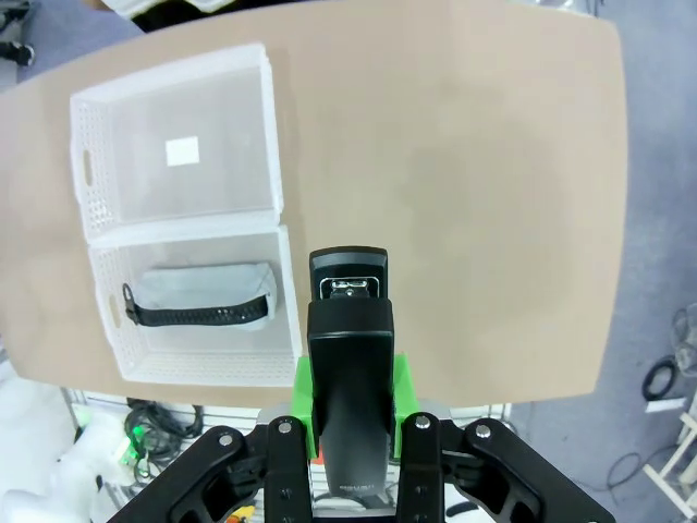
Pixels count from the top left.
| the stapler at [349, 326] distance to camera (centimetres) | 11 |
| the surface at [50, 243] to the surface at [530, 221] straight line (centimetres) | 76 |
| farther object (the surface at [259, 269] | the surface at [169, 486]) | surface at [259, 269] |
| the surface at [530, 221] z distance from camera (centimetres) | 50 |
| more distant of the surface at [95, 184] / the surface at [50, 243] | surface at [50, 243] |
